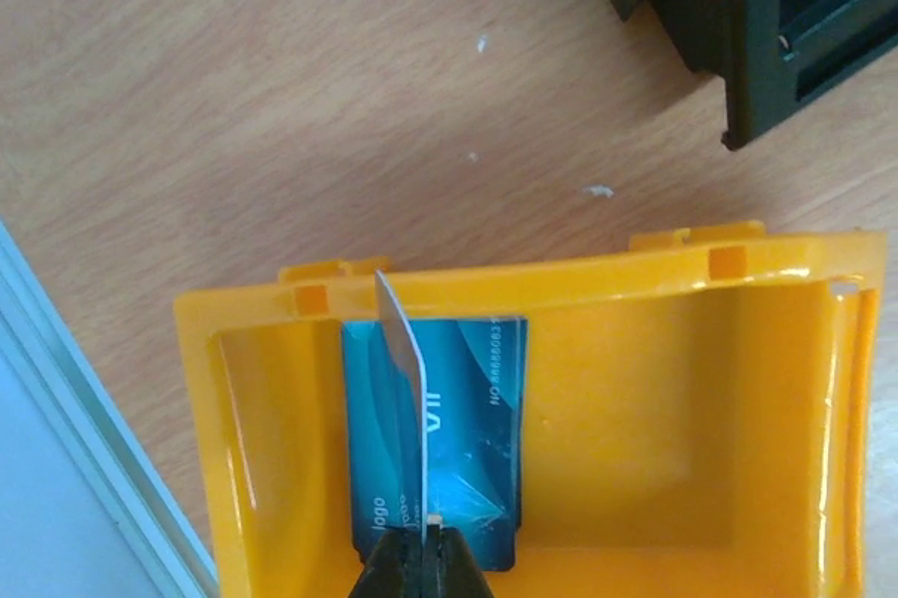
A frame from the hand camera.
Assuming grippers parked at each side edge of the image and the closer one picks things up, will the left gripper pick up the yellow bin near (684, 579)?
No
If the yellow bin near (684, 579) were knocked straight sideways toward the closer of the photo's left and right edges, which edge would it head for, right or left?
Right
